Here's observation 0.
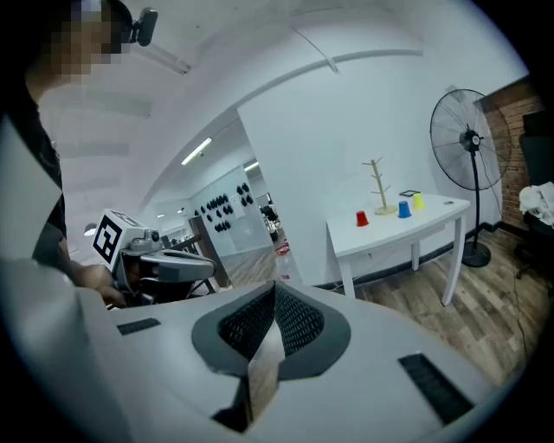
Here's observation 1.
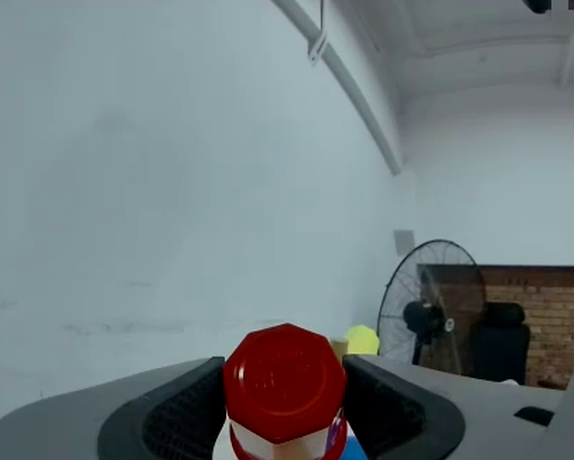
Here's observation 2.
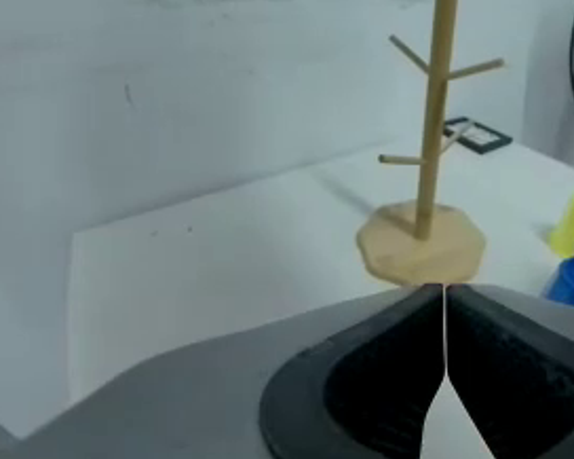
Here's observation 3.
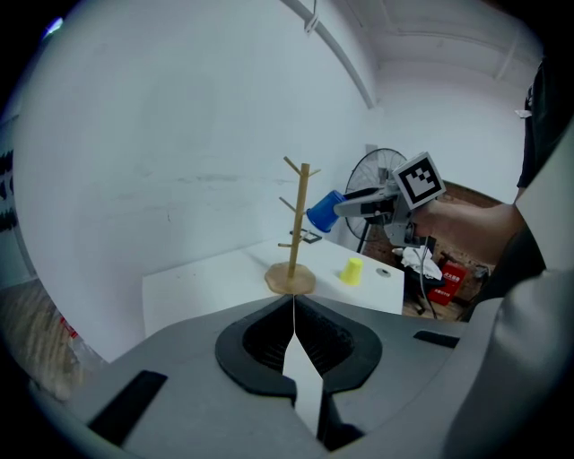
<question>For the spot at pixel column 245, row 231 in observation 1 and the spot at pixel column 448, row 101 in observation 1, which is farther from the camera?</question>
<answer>the spot at pixel column 448, row 101 in observation 1</answer>
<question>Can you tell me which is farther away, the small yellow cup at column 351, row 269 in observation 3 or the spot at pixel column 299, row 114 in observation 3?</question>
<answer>the spot at pixel column 299, row 114 in observation 3</answer>
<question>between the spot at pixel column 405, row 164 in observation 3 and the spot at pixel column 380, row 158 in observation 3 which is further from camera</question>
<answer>the spot at pixel column 380, row 158 in observation 3</answer>
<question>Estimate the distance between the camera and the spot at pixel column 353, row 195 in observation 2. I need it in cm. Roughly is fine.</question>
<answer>49 cm</answer>
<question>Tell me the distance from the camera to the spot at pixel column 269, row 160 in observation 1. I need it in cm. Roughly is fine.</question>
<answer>54 cm</answer>
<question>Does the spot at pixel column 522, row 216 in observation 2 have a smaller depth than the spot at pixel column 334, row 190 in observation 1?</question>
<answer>yep</answer>
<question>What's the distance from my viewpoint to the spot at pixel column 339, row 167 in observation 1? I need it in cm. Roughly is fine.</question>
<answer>87 cm</answer>
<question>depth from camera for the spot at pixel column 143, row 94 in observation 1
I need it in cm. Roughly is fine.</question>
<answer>30 cm</answer>
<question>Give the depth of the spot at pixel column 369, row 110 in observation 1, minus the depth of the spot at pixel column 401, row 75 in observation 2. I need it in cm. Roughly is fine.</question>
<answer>58 cm</answer>
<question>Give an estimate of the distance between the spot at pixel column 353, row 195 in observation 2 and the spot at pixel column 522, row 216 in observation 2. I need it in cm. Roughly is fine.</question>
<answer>26 cm</answer>
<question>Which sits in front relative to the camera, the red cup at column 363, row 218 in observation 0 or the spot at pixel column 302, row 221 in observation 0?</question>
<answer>the red cup at column 363, row 218 in observation 0</answer>
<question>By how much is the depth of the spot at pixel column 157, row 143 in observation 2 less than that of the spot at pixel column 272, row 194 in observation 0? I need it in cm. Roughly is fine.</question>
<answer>72 cm</answer>
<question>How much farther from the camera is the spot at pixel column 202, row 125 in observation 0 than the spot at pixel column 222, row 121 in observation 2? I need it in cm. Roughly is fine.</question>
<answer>65 cm</answer>
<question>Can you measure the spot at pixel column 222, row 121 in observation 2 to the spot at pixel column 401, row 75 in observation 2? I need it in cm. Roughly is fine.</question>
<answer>34 cm</answer>
